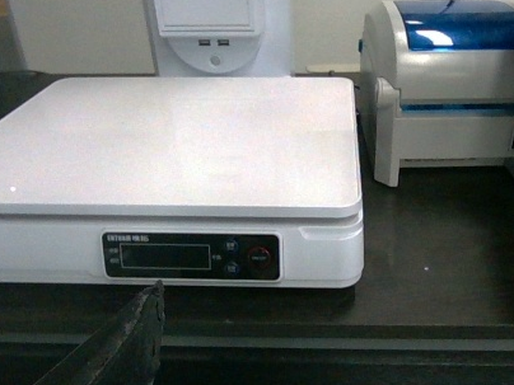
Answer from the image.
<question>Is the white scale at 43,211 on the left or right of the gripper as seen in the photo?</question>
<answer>left</answer>
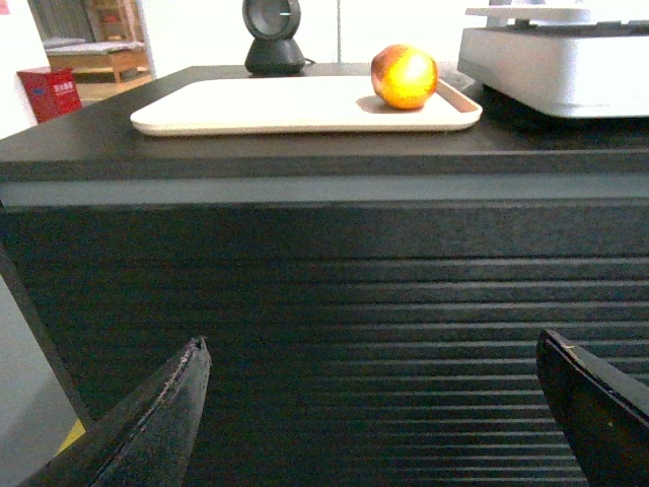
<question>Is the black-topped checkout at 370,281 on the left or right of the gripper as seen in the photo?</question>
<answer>right</answer>
